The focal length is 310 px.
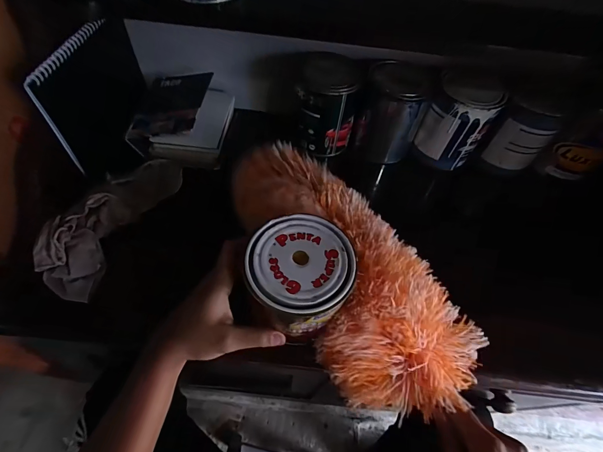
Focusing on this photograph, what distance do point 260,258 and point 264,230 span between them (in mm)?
31

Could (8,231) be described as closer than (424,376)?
No

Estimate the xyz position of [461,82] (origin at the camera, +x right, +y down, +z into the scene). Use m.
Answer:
(0.252, -0.225, 0.480)

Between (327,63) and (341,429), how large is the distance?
110.3 cm

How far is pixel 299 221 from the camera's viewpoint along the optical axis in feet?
1.046

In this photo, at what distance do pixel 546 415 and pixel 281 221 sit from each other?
1.256 m

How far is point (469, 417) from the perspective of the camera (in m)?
0.285

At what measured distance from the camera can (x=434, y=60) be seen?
482 millimetres

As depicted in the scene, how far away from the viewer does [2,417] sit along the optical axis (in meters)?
0.957

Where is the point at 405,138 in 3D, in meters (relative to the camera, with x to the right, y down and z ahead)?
(0.180, -0.151, 0.527)

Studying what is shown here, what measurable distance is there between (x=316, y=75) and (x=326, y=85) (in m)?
0.025

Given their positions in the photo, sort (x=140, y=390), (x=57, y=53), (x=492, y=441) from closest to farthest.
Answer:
(x=492, y=441) → (x=140, y=390) → (x=57, y=53)

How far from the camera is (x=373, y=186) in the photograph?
2.077ft

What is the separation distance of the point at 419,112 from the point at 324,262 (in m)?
0.319

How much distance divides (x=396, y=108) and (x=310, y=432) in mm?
1041

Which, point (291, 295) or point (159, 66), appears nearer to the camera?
point (291, 295)

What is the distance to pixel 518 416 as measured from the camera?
1021 millimetres

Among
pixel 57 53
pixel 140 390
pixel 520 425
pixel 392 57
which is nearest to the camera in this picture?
pixel 140 390

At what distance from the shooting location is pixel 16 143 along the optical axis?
39.3 centimetres

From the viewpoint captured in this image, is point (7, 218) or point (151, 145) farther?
point (151, 145)

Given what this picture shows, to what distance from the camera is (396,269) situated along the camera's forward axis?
1.027 ft

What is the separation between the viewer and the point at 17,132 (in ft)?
1.284

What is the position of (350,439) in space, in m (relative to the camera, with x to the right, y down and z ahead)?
(0.165, 0.712, 1.019)
